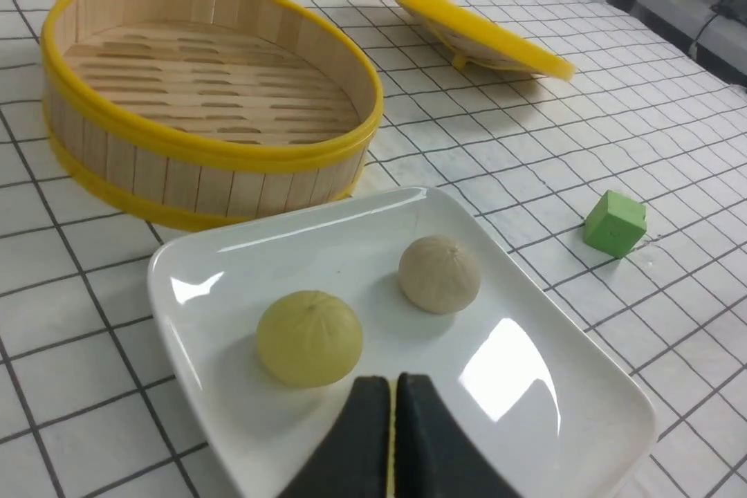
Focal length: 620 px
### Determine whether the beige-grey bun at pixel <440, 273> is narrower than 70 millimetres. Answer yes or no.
Yes.

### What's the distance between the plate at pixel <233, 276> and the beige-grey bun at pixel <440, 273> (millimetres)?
approx 121 millimetres

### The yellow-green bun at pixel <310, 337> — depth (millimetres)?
Somewhere near 303 millimetres.

